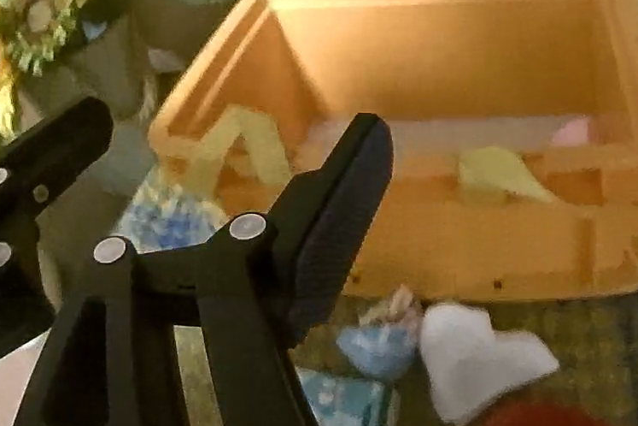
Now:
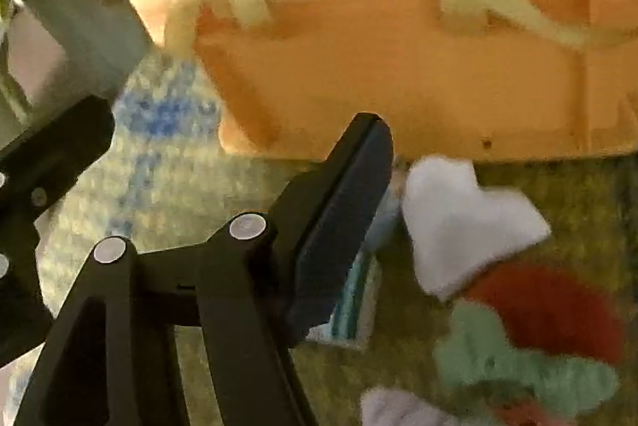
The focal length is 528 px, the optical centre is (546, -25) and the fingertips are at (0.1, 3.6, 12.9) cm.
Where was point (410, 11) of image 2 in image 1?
[429, 188]
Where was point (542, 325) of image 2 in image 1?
out of view
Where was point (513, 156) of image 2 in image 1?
[523, 297]
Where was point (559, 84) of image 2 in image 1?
[568, 234]
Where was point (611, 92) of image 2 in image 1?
[617, 239]
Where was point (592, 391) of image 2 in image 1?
out of view
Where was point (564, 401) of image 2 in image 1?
out of view
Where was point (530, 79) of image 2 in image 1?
[540, 232]
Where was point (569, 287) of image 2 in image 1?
[578, 421]
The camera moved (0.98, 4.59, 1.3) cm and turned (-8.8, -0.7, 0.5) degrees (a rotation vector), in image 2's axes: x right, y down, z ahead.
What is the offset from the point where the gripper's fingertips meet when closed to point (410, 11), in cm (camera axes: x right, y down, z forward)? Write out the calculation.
In image 1: (429, 188)
Lens distortion: too large to triangulate
Depth ≈ 23.3 cm
Right of the camera ≈ -6.2 cm
Down from the camera ≈ 1.6 cm
From the fingertips = (right, down, depth) - fingertips = (-6.2, 1.6, 23.3) - (0.1, 3.6, 12.9) = (-6.3, -2.0, 10.4) cm
Between the fingers? no
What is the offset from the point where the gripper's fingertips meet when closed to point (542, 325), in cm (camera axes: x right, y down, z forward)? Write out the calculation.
In image 1: out of view, so can't triangulate
Depth ≈ 17.4 cm
Right of the camera ≈ -0.2 cm
Down from the camera ≈ 13.7 cm
From the fingertips = (right, down, depth) - fingertips = (-0.2, 13.7, 17.4) - (0.1, 3.6, 12.9) = (-0.3, 10.1, 4.5) cm
Between the fingers? no
